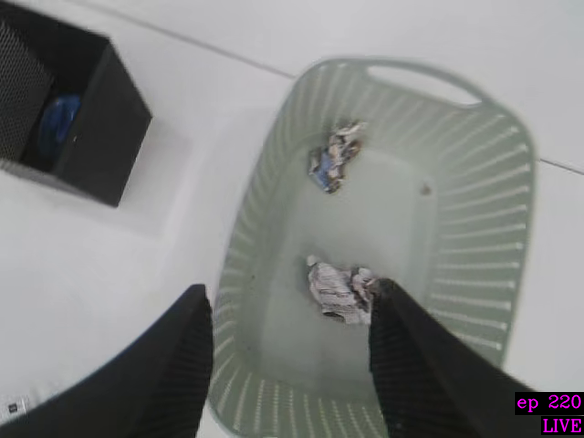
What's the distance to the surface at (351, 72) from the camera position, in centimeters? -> 26.1
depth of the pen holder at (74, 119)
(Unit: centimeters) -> 21.3
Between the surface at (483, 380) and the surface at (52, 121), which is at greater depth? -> surface at (52, 121)
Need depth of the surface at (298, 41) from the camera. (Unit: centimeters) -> 34.8
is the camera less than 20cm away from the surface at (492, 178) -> no
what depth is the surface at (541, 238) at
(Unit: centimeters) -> 34.3
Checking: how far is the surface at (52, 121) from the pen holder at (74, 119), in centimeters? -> 10.5
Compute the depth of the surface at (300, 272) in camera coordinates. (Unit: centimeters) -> 31.9
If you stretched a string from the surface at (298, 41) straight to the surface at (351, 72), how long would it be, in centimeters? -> 10.5
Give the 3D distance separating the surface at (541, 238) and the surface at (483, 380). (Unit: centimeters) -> 31.1
